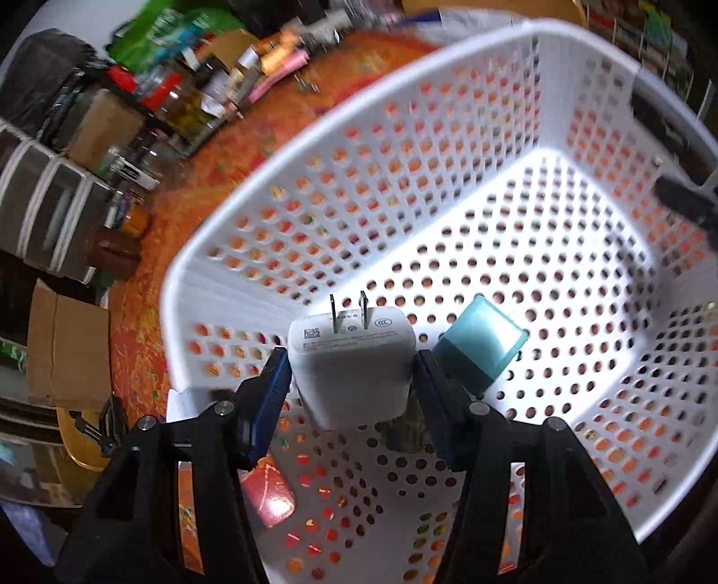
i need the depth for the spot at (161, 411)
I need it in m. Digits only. 0.325
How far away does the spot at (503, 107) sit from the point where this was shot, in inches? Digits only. 6.1
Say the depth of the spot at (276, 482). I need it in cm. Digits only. 22.8
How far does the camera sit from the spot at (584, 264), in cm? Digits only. 16.2
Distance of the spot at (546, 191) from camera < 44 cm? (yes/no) Yes.
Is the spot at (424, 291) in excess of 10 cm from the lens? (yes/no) Yes.
